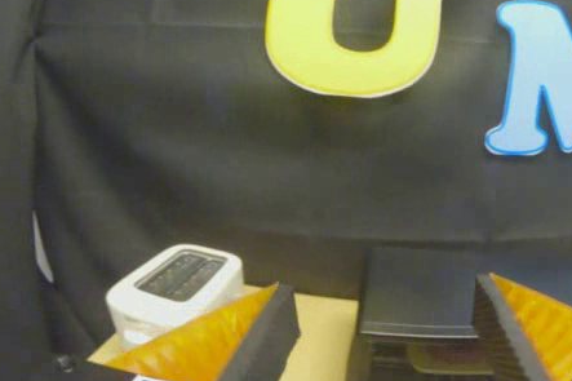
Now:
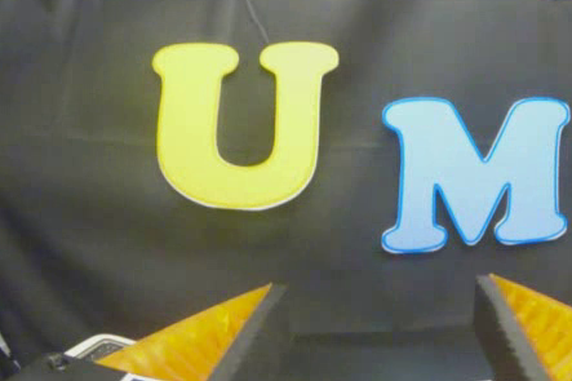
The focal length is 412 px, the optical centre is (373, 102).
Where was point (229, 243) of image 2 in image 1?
[326, 137]
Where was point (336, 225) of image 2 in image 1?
[441, 121]
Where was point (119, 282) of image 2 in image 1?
[200, 179]
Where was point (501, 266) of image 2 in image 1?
out of view
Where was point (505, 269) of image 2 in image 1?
out of view
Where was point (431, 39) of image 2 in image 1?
out of view
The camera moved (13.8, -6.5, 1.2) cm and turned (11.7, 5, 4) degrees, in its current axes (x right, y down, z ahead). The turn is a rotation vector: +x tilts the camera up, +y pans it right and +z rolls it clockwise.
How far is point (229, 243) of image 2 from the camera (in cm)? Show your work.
Same point in image 1: (326, 137)
Lens distortion: too large to triangulate
Depth by eye ≈ 67.2 cm
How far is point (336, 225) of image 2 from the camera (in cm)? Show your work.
Same point in image 1: (441, 121)
Lens distortion: too large to triangulate
Depth by eye ≈ 69.2 cm
